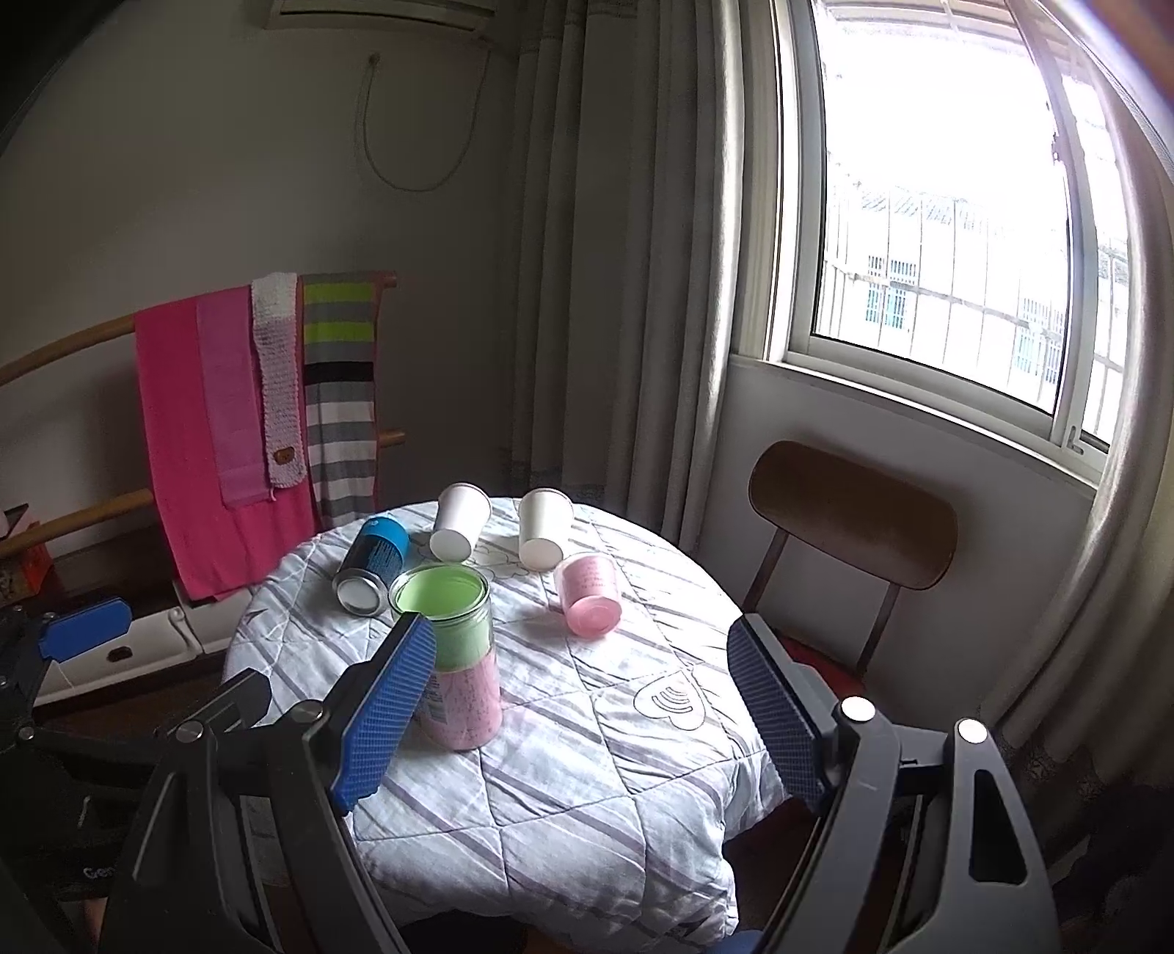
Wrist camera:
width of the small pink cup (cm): 5.4
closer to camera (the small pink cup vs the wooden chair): small pink cup
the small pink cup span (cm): 8.4
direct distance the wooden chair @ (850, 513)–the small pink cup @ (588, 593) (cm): 57.9
